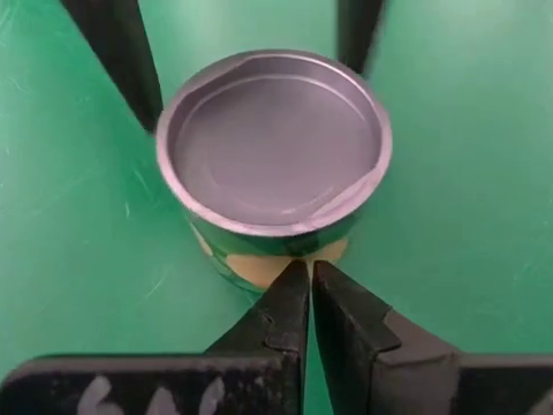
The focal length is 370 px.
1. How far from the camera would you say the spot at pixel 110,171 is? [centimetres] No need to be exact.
The spot at pixel 110,171 sits about 16 centimetres away.
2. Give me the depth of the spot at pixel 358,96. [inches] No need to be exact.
Looks like 4 inches.
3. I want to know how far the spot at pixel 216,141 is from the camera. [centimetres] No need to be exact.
About 11 centimetres.
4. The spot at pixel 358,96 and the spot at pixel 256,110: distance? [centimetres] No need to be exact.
About 3 centimetres apart.
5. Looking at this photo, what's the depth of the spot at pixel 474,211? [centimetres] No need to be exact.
I'd estimate 15 centimetres.
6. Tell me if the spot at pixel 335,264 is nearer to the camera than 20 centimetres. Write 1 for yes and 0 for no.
1
